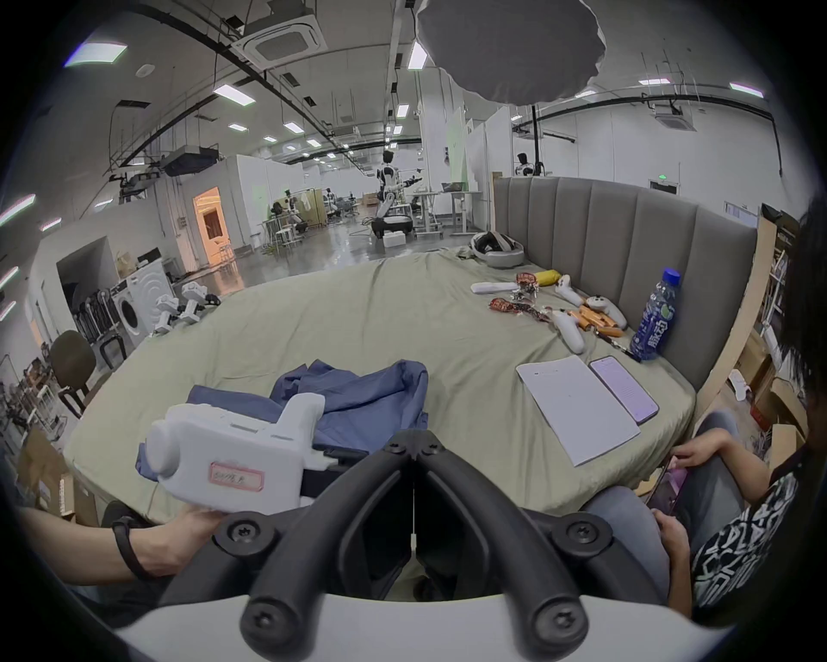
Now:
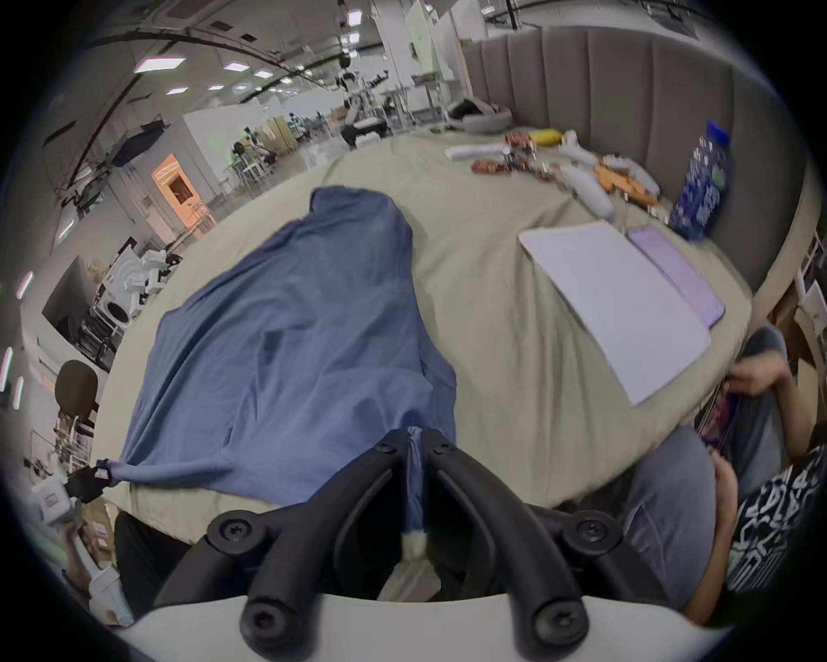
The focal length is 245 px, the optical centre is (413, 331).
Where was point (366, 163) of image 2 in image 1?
[406, 279]
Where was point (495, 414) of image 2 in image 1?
[496, 466]
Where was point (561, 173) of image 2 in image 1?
[552, 316]
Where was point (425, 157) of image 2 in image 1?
[455, 286]
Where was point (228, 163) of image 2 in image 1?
[264, 219]
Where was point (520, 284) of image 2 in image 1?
[514, 398]
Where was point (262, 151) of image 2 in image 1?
[295, 218]
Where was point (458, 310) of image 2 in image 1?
[476, 411]
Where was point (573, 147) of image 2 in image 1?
[566, 288]
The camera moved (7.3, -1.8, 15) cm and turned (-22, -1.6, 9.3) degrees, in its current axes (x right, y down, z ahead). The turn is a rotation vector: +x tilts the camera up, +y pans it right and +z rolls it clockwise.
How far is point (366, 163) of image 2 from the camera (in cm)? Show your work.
In image 1: (406, 279)
Lens distortion: too large to triangulate
Depth by eye ≈ 56.5 cm
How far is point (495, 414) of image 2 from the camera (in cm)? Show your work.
In image 1: (496, 466)
Lens distortion: too large to triangulate
Depth by eye ≈ 15.7 cm
